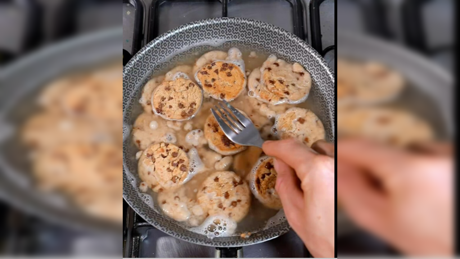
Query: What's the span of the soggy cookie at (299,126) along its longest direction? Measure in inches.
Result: 2
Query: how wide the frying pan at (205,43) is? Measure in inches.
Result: 11
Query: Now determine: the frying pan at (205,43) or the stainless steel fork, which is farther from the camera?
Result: frying pan
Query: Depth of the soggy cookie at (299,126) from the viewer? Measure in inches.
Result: 18
